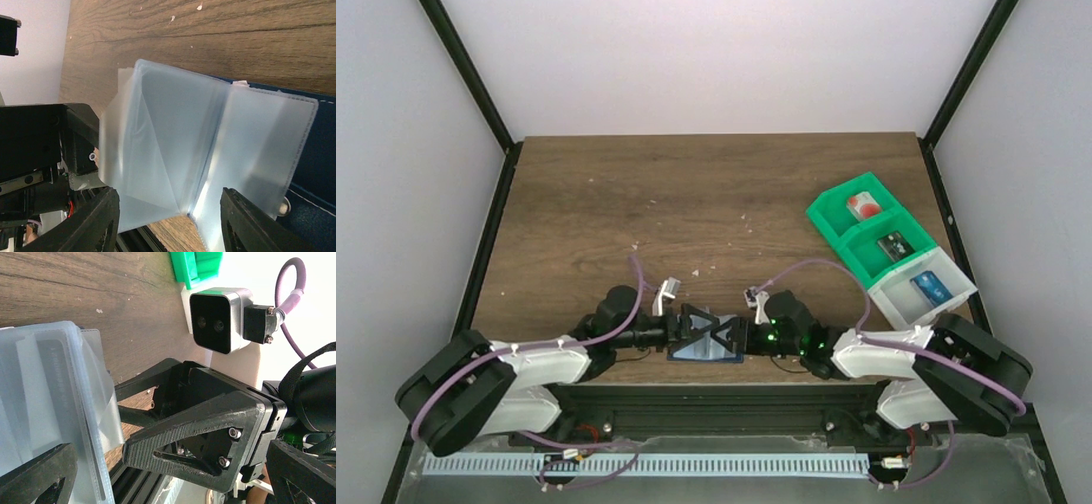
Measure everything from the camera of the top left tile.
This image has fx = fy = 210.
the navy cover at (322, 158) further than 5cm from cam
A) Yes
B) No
A)
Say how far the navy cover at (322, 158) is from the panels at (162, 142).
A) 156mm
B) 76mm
B)
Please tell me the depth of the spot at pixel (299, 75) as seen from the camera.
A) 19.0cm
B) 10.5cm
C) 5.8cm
B)
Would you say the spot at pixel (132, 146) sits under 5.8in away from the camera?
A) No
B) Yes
B)
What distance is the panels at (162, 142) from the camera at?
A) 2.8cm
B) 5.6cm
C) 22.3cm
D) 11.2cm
D)
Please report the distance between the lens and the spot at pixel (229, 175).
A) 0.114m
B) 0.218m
A)
